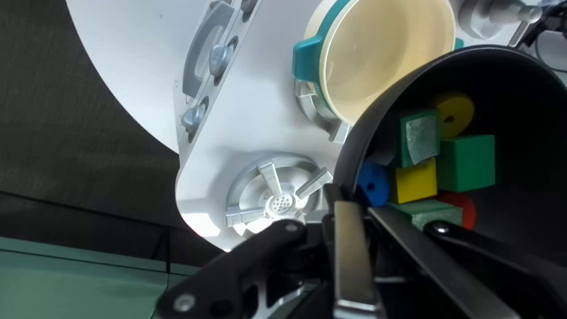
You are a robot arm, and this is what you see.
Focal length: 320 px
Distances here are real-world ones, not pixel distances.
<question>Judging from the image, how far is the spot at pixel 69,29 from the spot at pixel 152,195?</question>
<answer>Roughly 0.812 meters in a straight line.</answer>
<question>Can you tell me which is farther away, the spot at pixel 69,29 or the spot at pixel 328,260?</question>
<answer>The spot at pixel 69,29 sits farther back.</answer>
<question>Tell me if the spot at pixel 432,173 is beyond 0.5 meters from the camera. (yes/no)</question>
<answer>No</answer>
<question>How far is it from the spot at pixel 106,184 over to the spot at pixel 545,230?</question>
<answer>~1.696 meters</answer>
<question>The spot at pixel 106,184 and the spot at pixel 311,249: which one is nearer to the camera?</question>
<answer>The spot at pixel 311,249, it seems.</answer>
